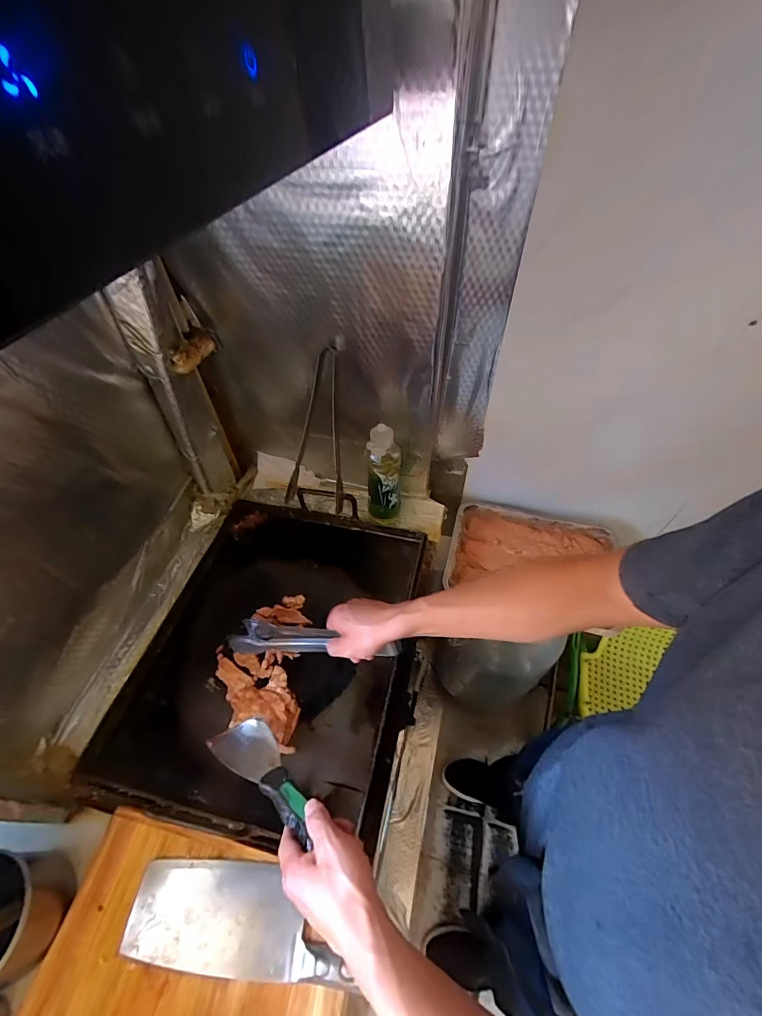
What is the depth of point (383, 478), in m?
0.745
